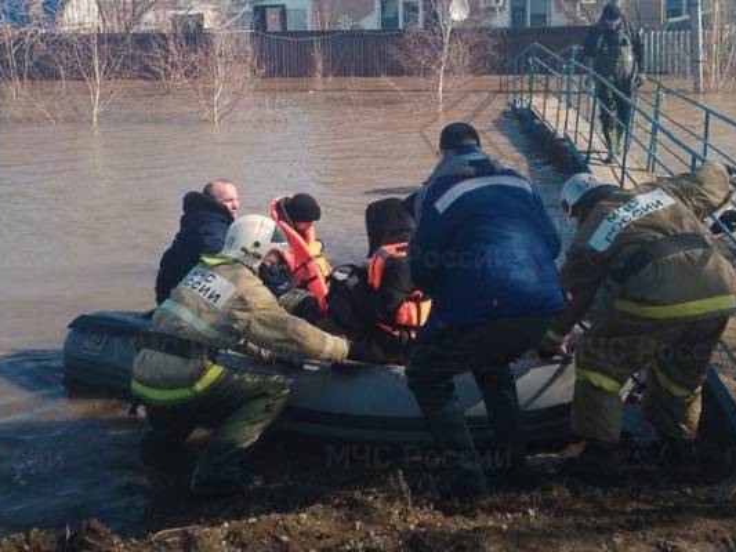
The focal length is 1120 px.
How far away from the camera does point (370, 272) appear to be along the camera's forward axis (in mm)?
6279

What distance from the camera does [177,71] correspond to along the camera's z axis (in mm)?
25449

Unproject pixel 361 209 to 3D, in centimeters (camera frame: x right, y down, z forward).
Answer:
(-8, -82, 1366)

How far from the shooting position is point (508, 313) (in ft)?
16.0

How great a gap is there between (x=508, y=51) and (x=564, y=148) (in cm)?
1726

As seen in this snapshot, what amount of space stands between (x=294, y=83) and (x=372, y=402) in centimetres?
2488

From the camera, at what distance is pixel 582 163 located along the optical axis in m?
12.3

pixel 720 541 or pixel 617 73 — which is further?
pixel 617 73

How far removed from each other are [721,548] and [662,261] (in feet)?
4.41

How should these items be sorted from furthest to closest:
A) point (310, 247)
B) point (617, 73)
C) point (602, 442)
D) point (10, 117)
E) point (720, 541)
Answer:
point (10, 117) > point (617, 73) > point (310, 247) > point (602, 442) > point (720, 541)

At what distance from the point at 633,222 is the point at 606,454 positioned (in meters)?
1.12

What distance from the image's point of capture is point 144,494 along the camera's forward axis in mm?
6033

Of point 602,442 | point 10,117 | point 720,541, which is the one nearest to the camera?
point 720,541

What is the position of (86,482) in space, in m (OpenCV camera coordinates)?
(-1.56, 1.14, 6.22)

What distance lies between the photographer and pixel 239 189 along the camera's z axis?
15294mm

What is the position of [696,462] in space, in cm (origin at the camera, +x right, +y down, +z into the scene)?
(168, 96, 569)

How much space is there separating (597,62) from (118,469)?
8.18m

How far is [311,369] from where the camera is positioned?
6.29m

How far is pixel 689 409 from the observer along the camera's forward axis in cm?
565

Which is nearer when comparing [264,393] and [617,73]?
[264,393]

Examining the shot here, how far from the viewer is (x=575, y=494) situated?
5.19 m

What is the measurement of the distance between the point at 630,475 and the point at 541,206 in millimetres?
1434
